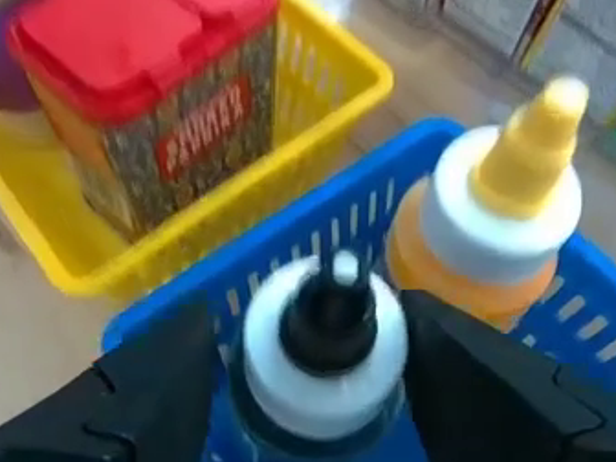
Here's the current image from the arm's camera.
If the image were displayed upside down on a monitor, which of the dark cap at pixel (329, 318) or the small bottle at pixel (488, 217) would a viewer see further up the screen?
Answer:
the dark cap
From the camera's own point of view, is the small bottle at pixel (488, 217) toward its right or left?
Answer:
right
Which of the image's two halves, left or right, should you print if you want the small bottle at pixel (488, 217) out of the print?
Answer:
left
